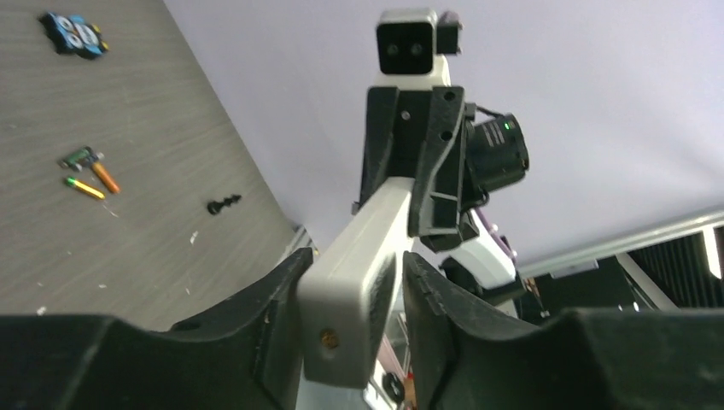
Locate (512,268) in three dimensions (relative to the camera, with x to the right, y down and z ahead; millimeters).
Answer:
(220, 91, 536)

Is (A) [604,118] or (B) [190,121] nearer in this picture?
(B) [190,121]

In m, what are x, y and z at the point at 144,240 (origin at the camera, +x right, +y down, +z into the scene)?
(-0.298, 0.047, 0.502)

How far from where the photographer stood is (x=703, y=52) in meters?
0.655

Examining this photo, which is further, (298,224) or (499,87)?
(298,224)

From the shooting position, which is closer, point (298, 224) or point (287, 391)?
point (287, 391)

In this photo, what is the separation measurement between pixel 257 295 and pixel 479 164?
27.6 cm

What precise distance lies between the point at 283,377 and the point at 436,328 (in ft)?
0.128

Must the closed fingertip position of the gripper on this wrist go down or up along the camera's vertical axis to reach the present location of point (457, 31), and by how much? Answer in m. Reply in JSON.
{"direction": "up", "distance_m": 0.143}

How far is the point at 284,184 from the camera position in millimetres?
872

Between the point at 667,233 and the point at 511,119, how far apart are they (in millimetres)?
704

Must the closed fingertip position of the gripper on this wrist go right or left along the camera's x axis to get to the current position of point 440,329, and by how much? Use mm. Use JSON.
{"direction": "right", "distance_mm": 18}

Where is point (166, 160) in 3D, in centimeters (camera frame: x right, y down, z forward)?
(-31.4, -7.4, 59.0)

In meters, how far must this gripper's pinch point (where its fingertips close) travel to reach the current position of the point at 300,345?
0.049

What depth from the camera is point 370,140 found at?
9.53 inches

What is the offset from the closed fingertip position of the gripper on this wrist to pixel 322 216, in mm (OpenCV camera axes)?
(-93, 7, 746)

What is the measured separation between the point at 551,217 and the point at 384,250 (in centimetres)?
80.6

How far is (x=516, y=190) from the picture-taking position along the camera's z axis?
31.73 inches

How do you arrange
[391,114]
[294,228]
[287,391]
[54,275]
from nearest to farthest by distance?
[287,391], [391,114], [54,275], [294,228]

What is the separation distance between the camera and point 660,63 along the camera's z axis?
67.1 centimetres

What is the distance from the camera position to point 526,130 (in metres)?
0.753

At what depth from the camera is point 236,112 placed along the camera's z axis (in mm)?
812

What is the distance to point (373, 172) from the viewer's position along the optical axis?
221 millimetres

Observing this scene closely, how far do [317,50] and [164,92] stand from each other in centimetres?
29.8

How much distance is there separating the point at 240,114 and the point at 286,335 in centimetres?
80.1

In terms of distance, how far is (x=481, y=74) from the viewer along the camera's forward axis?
2.373 ft

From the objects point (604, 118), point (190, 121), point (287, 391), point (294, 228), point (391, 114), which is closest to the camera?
point (287, 391)
